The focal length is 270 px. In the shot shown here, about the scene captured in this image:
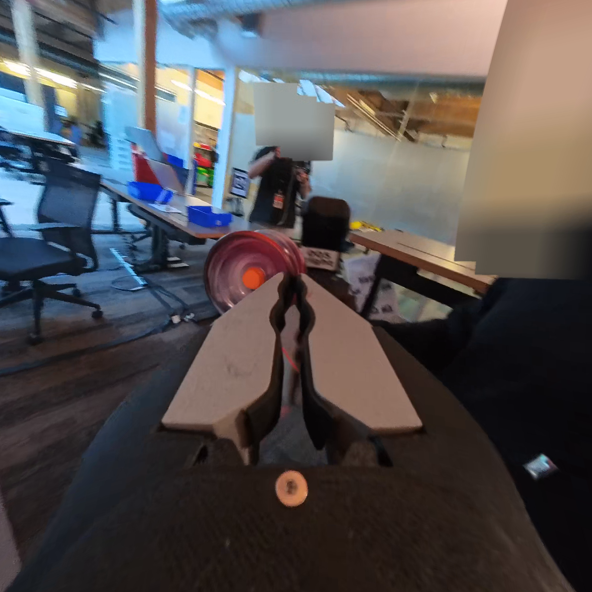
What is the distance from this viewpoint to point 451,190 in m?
2.790

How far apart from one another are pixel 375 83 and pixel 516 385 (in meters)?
4.240

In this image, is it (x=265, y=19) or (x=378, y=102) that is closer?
(x=265, y=19)

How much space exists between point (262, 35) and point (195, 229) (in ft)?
11.756

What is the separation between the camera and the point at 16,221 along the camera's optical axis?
123.19 inches

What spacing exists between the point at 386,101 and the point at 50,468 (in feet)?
17.946

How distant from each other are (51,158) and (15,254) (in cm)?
71.0

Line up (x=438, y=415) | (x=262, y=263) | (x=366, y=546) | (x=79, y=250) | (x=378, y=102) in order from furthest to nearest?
1. (x=378, y=102)
2. (x=79, y=250)
3. (x=262, y=263)
4. (x=438, y=415)
5. (x=366, y=546)

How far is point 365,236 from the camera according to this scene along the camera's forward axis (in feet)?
3.635

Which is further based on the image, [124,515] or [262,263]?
[262,263]

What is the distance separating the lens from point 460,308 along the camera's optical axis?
0.403m

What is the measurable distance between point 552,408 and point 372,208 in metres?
3.407

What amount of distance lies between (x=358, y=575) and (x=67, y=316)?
248.1 centimetres

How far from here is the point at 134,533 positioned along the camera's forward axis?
0.044 m

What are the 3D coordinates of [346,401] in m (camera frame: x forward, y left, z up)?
(0.069, -0.013, -0.028)

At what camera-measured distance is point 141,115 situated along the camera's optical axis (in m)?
3.491

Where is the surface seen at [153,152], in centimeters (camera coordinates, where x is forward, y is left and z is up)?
(194.6, 102.0, 102.3)

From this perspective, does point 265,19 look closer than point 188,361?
No

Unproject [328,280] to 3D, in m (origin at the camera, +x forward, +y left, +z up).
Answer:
(0.288, -0.035, 0.016)

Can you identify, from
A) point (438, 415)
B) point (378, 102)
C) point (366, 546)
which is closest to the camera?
point (366, 546)

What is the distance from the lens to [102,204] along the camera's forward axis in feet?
14.770

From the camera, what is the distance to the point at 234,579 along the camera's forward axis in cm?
3.9

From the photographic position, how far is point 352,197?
135.68 inches
